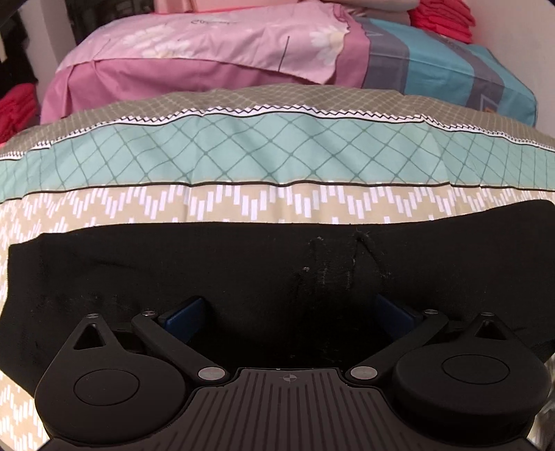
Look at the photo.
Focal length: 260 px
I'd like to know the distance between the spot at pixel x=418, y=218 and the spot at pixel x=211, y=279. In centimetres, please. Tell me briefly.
About 15.9 centimetres apart.
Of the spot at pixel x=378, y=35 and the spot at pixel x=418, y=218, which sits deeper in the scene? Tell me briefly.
Looks like the spot at pixel x=378, y=35.
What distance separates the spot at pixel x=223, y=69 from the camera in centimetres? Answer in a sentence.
The camera is 56.0 centimetres from the spot at pixel x=223, y=69.
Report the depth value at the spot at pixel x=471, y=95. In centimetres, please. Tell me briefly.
Approximately 58.5 centimetres.
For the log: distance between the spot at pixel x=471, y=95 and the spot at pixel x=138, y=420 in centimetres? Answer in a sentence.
That's roughly 97.4 centimetres.
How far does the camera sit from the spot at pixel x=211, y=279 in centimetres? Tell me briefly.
Roughly 15.1 centimetres from the viewpoint.
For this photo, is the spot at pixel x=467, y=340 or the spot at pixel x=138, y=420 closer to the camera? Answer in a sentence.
The spot at pixel x=138, y=420 is nearer.
